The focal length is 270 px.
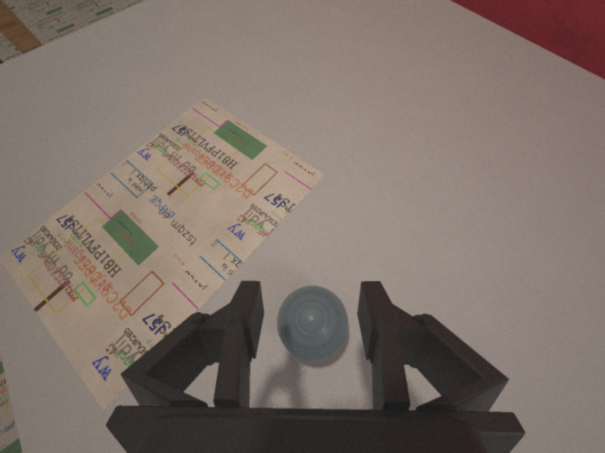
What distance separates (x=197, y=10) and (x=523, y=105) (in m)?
0.517

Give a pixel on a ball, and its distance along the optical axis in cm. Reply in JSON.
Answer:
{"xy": [313, 323], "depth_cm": 18.6}

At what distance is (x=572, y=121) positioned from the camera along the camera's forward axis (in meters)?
0.312

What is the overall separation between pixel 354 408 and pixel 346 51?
1.432 feet

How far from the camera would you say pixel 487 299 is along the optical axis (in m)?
0.239

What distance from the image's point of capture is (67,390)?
0.230m

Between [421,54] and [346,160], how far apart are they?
21.2cm

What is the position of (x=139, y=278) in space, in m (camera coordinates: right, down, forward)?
(-0.163, 0.052, 0.267)

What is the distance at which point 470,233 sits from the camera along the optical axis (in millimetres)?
265

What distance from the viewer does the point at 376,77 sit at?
0.362 meters

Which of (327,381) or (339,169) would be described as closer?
(327,381)

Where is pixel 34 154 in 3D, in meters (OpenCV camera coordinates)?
(-0.345, -0.092, 0.343)

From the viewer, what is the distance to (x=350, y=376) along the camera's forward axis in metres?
0.221

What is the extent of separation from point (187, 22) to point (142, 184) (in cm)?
31.6

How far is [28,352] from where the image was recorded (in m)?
0.244

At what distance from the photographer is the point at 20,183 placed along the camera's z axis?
0.325m

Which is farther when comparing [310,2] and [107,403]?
[310,2]
